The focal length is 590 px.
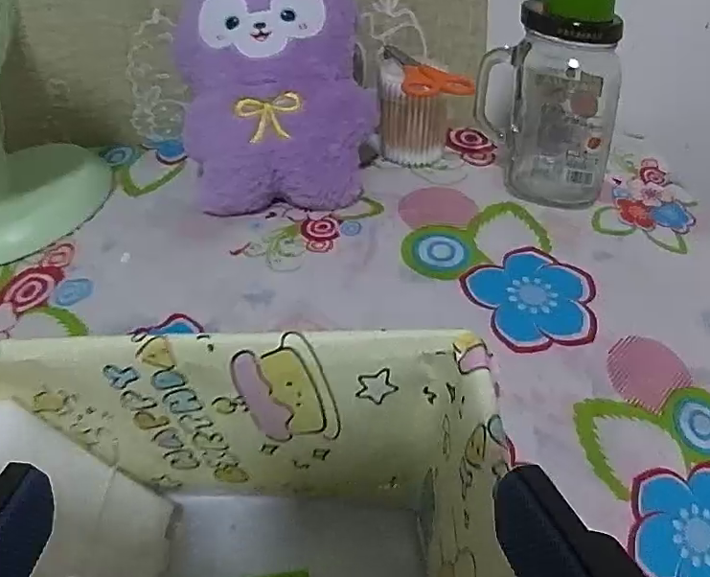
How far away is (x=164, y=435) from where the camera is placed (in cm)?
20.3

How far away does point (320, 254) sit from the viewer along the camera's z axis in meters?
0.380

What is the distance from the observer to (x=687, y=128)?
1.725 feet

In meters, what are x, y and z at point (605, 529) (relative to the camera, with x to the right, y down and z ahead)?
(0.113, 0.103, 0.228)

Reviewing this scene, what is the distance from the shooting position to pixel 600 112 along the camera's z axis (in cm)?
36.6

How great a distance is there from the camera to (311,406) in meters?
0.197

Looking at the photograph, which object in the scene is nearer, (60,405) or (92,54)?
(60,405)

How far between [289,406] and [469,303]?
173 millimetres

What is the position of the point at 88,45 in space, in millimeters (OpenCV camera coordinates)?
(-234, -224, 464)

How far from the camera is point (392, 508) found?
23.0cm

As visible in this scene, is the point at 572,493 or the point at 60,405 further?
the point at 572,493

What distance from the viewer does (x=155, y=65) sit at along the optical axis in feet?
1.584

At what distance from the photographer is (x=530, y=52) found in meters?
0.366

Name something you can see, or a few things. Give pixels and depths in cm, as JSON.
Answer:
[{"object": "purple plush", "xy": [268, 84], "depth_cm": 37.8}, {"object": "yellow paper-lined box", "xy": [374, 391], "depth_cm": 19.4}, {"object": "white soft packet", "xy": [105, 496], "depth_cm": 19.6}]

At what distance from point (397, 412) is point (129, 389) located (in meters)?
0.093

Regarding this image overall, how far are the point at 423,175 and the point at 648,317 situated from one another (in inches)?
8.03

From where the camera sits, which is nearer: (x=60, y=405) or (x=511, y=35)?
(x=60, y=405)

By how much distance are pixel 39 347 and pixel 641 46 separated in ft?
1.777
